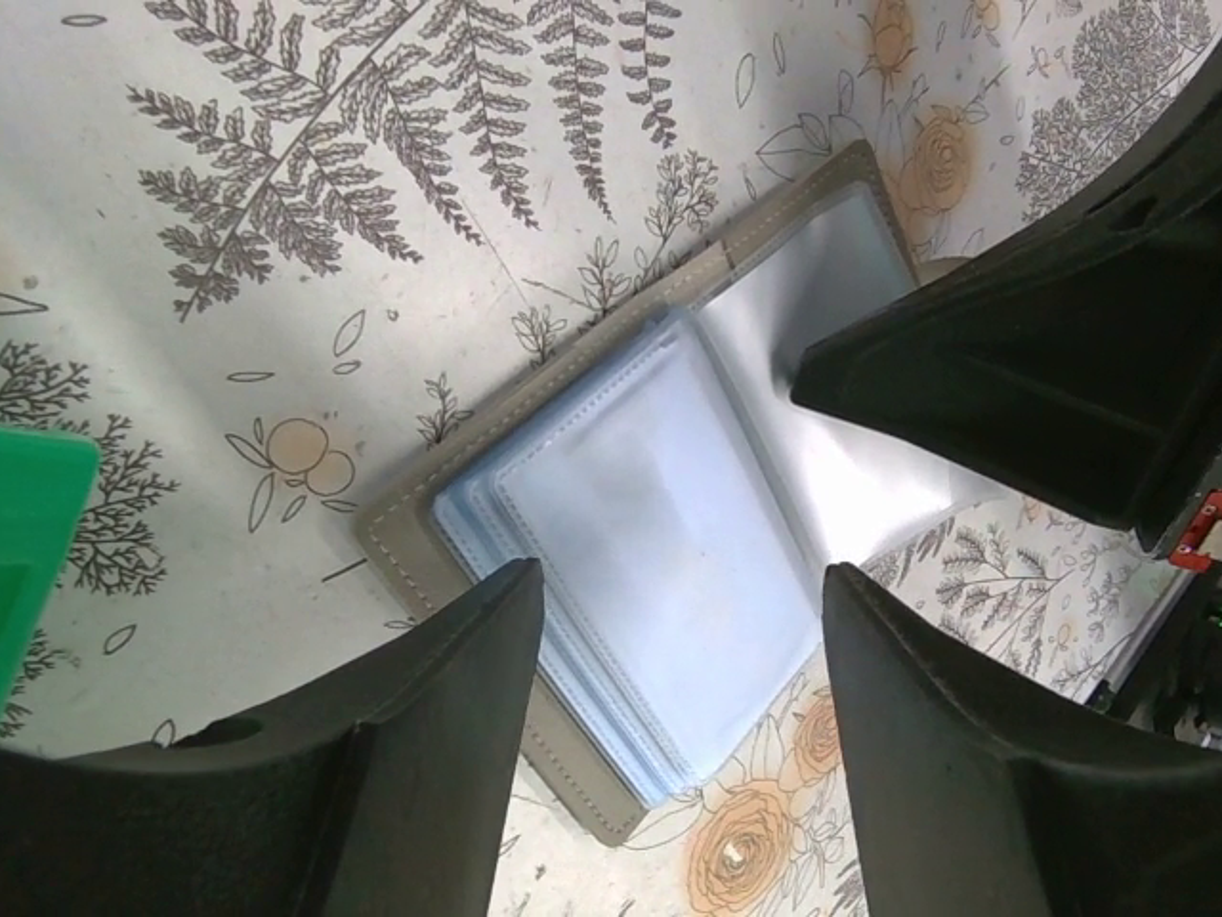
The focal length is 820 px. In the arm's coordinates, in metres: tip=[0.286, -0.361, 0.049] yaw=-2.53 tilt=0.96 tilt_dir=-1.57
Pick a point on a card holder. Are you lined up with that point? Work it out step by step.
Card holder: at (396, 526)
Where the gripper would land if lowered vertically: (584, 537)
Error right in the image: about -0.038 m
Error up in the image: about 0.006 m
Image right, in the arm's axes = (cos(yaw), sin(yaw)) = (cos(-2.53), sin(-2.53)) = (-0.819, -0.574)
Image up, in the arm's axes = (-sin(yaw), cos(yaw)) = (0.574, -0.819)
Move = error right * image right + error up * image up = -0.038 * (-0.819, -0.574) + 0.006 * (0.574, -0.819) = (0.035, 0.017) m
Goal = tip + move = (0.286, -0.361) + (0.035, 0.017) = (0.321, -0.344) m
Distance to move = sqrt(0.035^2 + 0.017^2) = 0.039 m
Lined up (within 0.02 m)? 0.039 >= 0.02, so no
